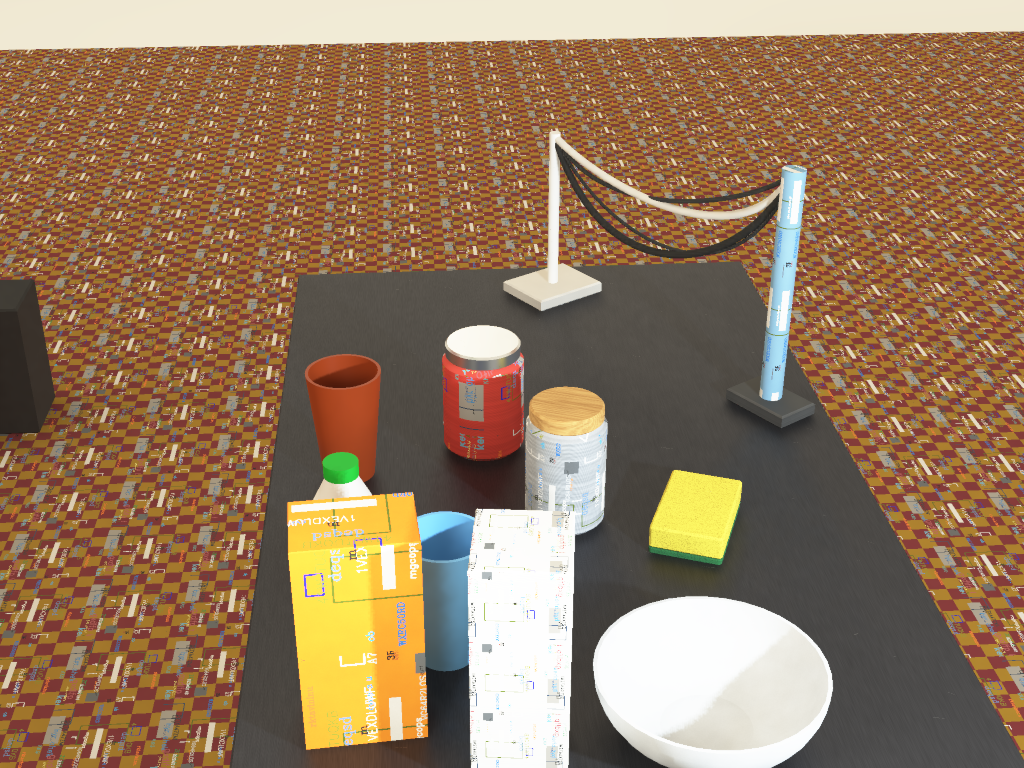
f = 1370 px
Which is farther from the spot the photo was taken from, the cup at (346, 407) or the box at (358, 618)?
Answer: The cup
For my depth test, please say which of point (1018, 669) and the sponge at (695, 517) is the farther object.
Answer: Point (1018, 669)
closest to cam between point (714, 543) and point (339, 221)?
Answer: Point (714, 543)
